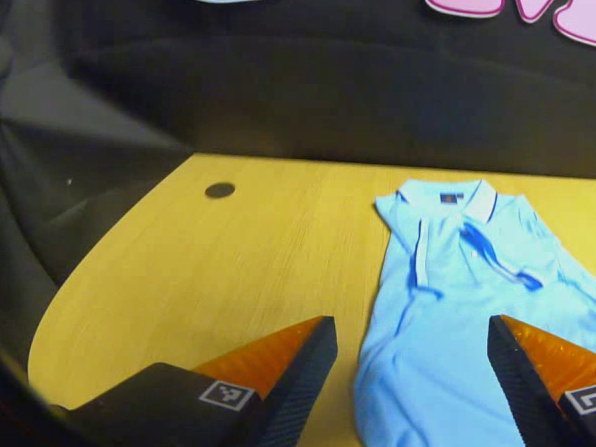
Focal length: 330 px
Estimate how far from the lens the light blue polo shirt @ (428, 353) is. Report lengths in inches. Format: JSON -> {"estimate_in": 10.2}
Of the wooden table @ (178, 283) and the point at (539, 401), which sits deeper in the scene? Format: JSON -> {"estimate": "wooden table @ (178, 283)"}
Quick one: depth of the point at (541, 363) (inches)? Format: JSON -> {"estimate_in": 3.2}
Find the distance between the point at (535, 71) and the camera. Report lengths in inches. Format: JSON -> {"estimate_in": 13.0}
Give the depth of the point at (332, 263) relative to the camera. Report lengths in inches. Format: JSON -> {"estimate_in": 14.9}
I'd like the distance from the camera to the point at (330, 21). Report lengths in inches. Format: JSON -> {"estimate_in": 14.2}
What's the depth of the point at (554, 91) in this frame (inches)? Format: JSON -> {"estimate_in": 13.5}
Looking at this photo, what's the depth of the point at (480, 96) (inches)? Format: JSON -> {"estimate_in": 15.6}
